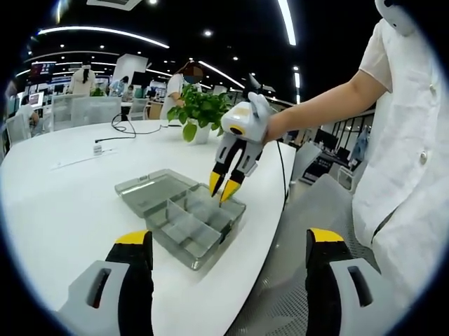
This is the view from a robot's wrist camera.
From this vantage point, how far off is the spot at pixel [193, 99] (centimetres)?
68.9 centimetres
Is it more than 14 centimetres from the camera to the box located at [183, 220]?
yes
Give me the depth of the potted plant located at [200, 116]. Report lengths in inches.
27.0 inches
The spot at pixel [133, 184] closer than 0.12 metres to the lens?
no
